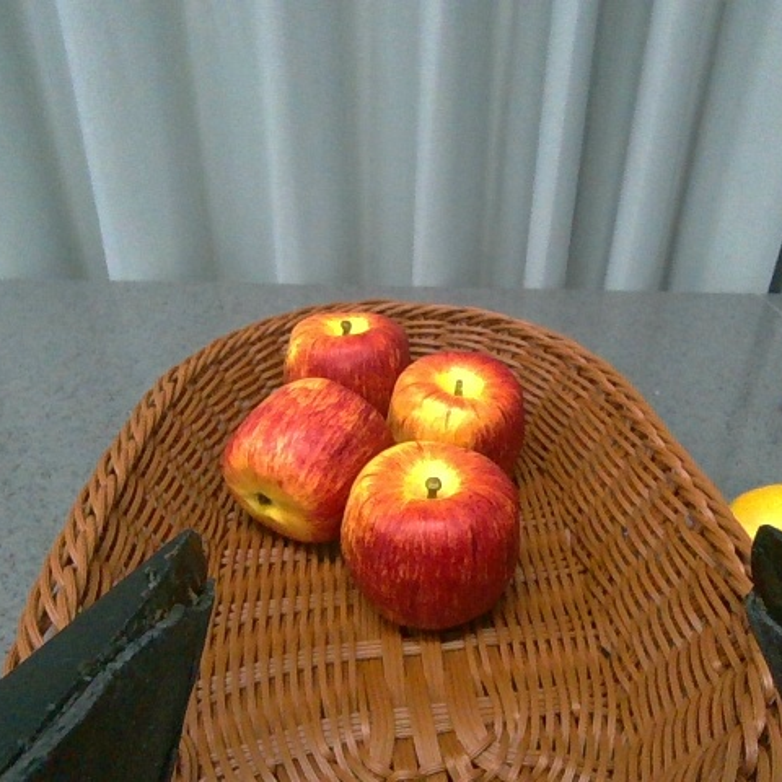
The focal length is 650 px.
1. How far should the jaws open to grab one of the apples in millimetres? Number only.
67
